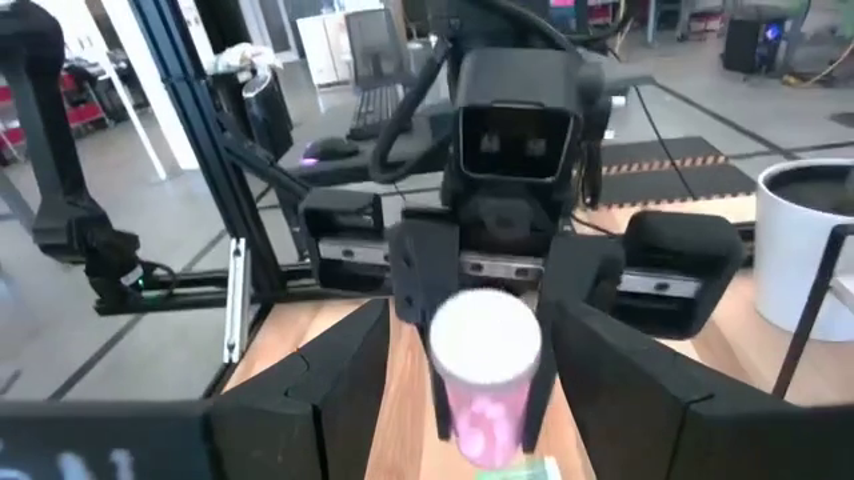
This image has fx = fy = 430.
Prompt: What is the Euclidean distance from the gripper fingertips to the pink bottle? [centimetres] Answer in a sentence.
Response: The Euclidean distance from the gripper fingertips to the pink bottle is 0.7 centimetres.

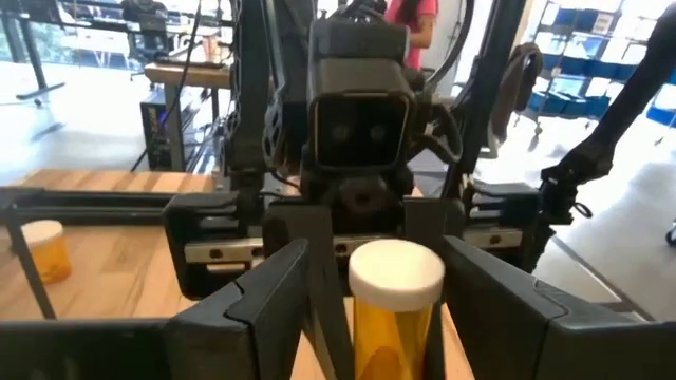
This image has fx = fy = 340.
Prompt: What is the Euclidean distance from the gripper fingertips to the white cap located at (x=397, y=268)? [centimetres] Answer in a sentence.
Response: The Euclidean distance from the gripper fingertips to the white cap located at (x=397, y=268) is 2.0 centimetres.

